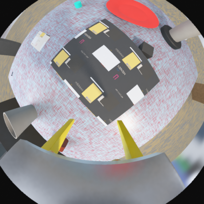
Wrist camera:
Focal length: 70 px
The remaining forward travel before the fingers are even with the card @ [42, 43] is 6.3 centimeters.
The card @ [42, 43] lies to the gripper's left.
